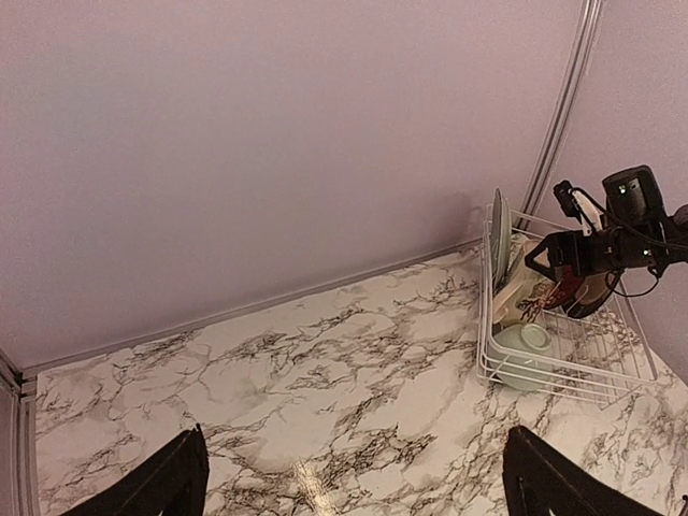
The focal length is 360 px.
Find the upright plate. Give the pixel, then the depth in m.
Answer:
(500, 230), 0.558 m

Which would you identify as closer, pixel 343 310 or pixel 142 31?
pixel 142 31

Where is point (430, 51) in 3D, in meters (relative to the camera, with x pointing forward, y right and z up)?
(0.482, 0.122, 0.328)

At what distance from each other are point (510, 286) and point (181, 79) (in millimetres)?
545

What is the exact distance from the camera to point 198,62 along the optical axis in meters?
0.350

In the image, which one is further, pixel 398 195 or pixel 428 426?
pixel 398 195

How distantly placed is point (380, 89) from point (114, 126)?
14.29 inches

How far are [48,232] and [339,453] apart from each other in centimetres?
47.9

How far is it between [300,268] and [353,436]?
302mm

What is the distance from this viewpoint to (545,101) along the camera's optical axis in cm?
67.9

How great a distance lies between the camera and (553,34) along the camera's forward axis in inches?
22.27

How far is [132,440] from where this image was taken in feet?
1.271

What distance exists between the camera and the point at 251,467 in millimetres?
393

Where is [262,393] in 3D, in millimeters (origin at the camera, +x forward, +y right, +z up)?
(479, -124, -181)

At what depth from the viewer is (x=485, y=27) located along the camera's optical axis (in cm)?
49.3

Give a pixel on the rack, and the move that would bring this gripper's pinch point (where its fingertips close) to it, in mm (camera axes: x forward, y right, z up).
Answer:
(489, 356), offset (410, 206, -83)

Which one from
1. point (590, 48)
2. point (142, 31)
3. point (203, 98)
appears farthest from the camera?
point (590, 48)

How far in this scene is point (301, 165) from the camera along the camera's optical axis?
50.5 centimetres

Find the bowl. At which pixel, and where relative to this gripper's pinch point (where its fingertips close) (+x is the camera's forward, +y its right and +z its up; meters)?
(527, 344), offset (0.389, 0.258, -0.064)

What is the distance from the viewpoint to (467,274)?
2.389ft
